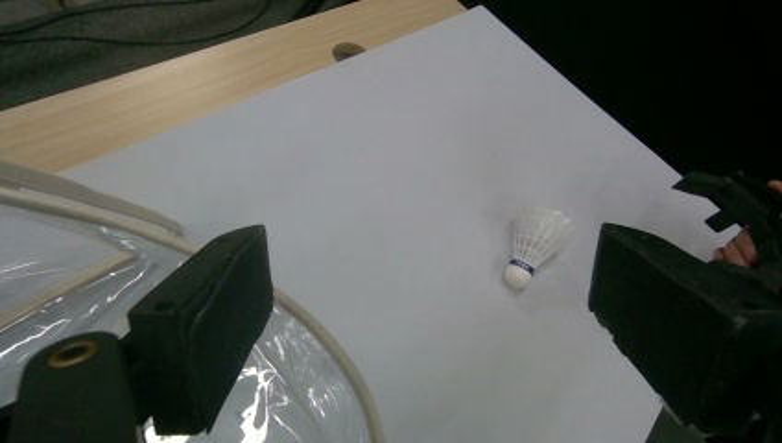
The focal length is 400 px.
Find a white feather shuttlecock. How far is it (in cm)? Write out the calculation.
Pixel: (545, 227)
Edges: (505, 266), (557, 211)
Size in pixels = sqrt((557 - 505)^2 + (266 - 211)^2) = 76 px
Physical size: about 7.1 cm
Distance = focal length * physical size / size in pixels = 400 * 7.1 / 76 = 37.4 cm
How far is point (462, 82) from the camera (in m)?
0.520
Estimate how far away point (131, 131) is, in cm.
38.1
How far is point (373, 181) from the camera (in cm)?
40.7
